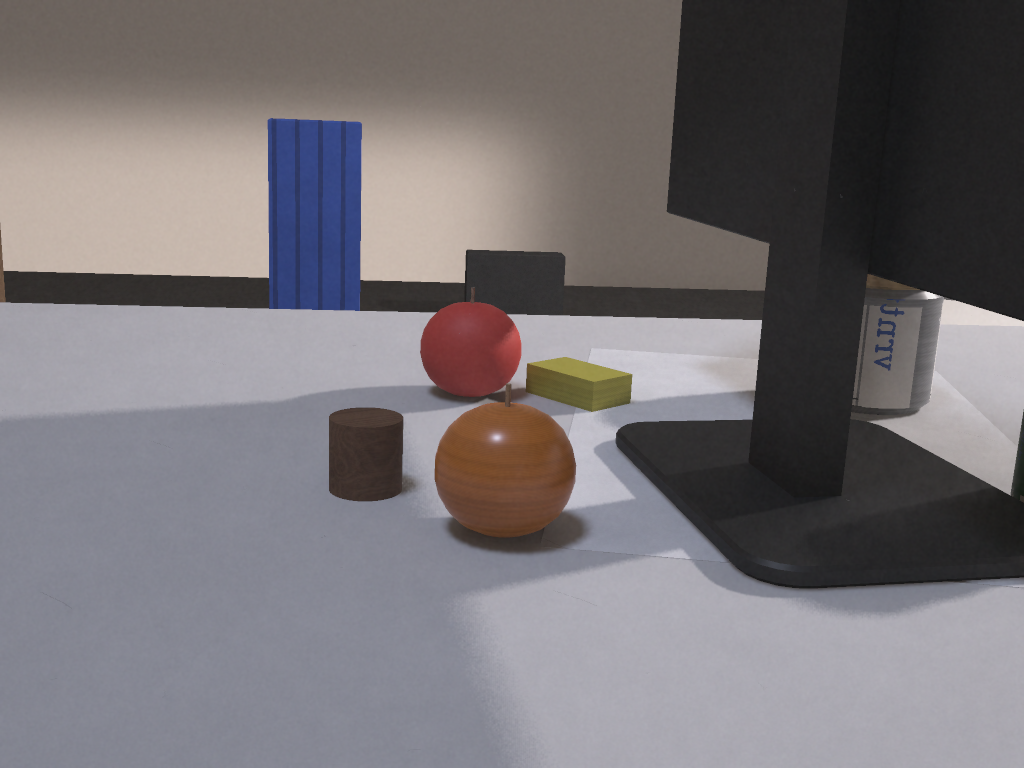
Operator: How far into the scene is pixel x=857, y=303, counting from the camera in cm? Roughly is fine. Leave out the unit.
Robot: 53
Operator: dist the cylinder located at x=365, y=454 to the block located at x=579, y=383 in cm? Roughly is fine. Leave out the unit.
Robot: 22
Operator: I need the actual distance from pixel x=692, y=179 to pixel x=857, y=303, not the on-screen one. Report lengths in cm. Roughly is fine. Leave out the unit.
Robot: 24
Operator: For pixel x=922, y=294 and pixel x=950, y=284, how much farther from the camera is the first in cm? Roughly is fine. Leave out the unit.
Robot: 26
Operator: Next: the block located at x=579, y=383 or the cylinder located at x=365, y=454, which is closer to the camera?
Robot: cylinder
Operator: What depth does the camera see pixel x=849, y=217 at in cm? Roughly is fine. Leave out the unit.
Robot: 52
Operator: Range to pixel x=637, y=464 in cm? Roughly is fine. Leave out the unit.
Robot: 61
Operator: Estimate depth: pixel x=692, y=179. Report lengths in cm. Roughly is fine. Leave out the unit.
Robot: 75
